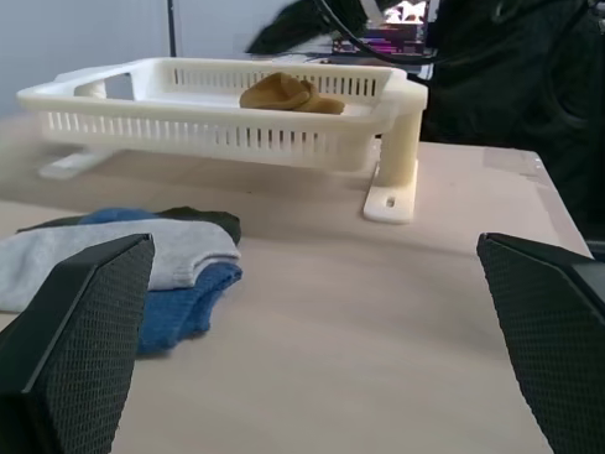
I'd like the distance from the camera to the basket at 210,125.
0.403 metres
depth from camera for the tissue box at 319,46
Tissue box not visible
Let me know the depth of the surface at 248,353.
0.283 metres
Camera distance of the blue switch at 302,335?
No blue switch in this image
